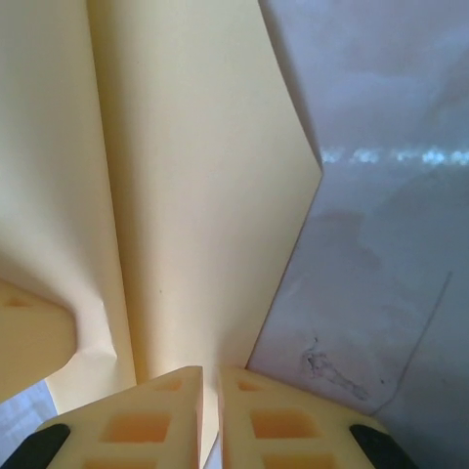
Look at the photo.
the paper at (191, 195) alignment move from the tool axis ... left 0.5 cm, up 4.4 cm
